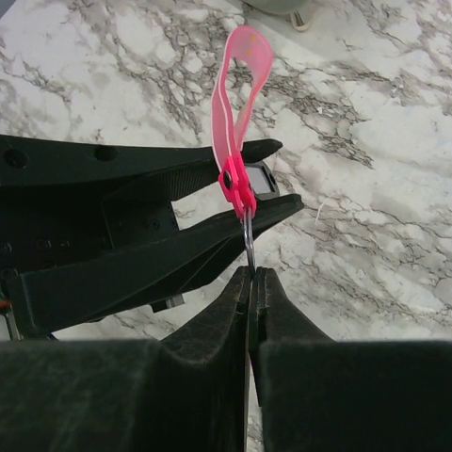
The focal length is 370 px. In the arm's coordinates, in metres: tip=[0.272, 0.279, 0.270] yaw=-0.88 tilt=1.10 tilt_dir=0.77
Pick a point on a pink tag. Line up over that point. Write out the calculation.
Pink tag: pixel (227, 146)
Where the gripper would land: (298, 294)
Offset right in the picture: about -0.009 m
Offset up in the picture: about 0.049 m
Picture right, in the arm's axes = (cos(yaw), sin(yaw)) = (cos(-0.88), sin(-0.88)) = (0.637, -0.771)
Picture up, in the arm's axes = (-sin(yaw), cos(yaw)) = (0.771, 0.637)
Move = offset right * picture right + offset up * picture up = -0.009 * (0.637, -0.771) + 0.049 * (0.771, 0.637) = (0.032, 0.038) m
Target = tip + move = (0.272, 0.279) + (0.032, 0.038) = (0.304, 0.317) m
Distance to move = sqrt(0.032^2 + 0.038^2) = 0.050 m
Lined up before the move (within 0.02 m)? 0.050 >= 0.02, so no
